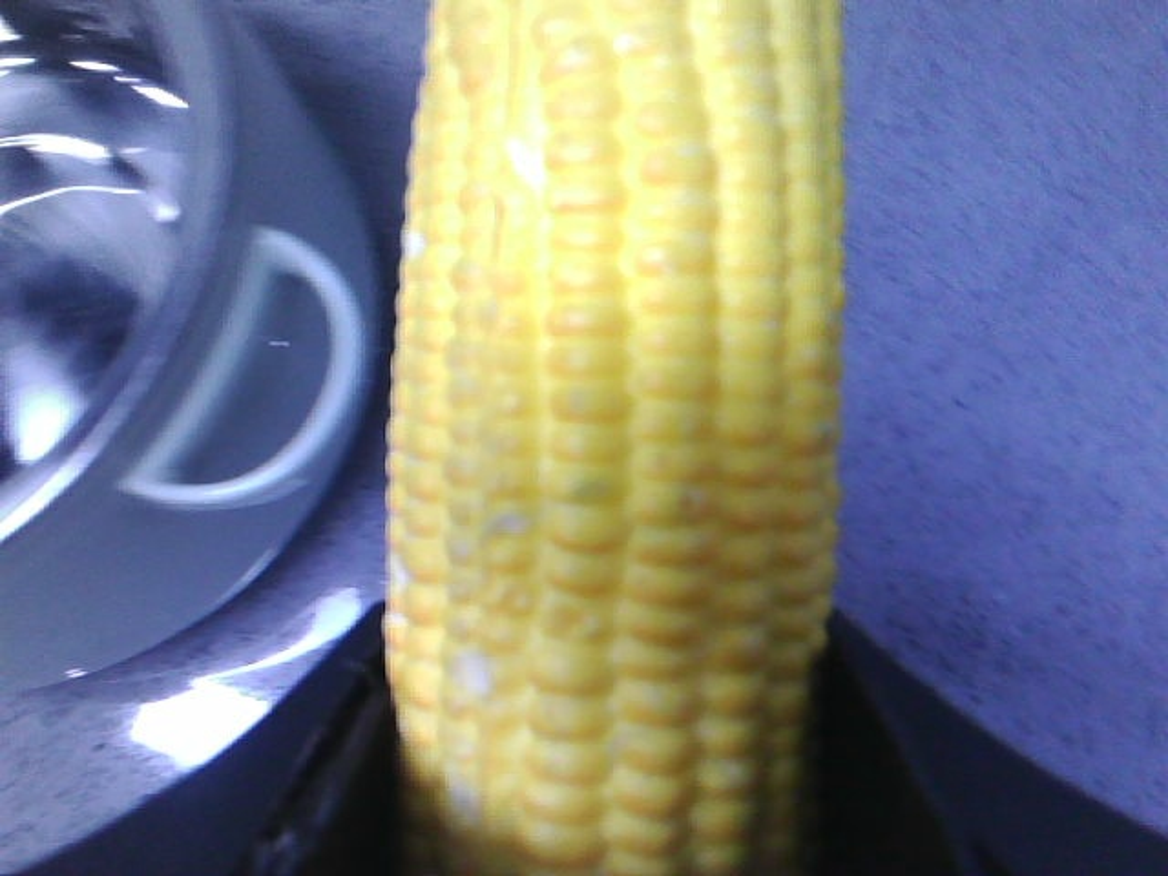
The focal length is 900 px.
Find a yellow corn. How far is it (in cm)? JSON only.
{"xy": [614, 497], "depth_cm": 7.8}
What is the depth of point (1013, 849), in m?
0.062
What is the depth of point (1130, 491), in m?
0.322
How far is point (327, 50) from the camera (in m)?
0.381
